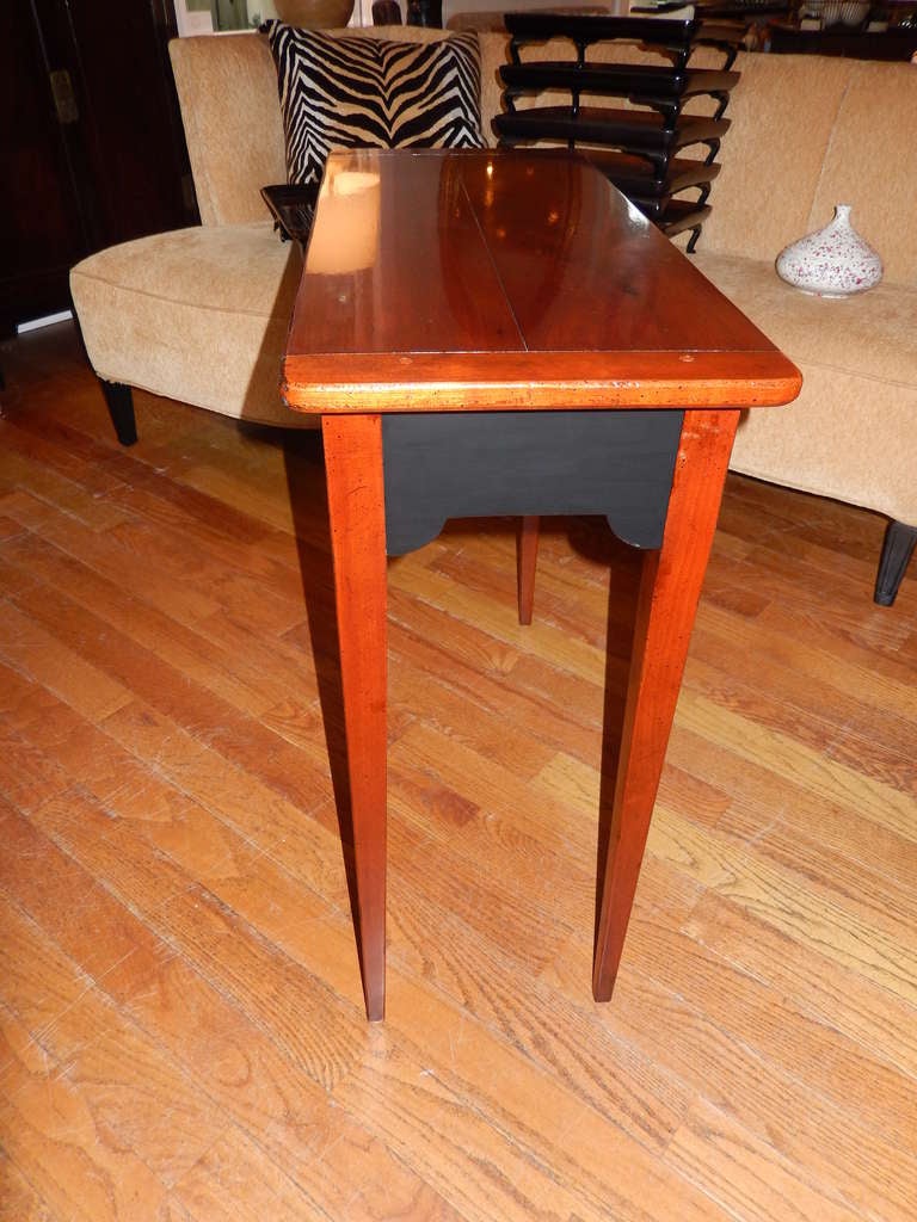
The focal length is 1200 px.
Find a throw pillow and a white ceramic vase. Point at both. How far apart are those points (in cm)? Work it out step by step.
Throw pillow: pixel (371, 94), depth ≈ 247.3 cm
White ceramic vase: pixel (830, 260), depth ≈ 219.4 cm
Gap across the image ≈ 95.4 cm
Depth gap = 247.3 - 219.4 = 27.9 cm
Distance = √(gap across the image² + depth gap²) = √(95.4² + 27.9²) = 99.4 cm
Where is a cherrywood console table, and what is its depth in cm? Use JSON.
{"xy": [522, 425], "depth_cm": 123.0}
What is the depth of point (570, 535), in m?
2.375
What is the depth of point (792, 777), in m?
1.853
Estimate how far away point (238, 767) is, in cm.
186.2
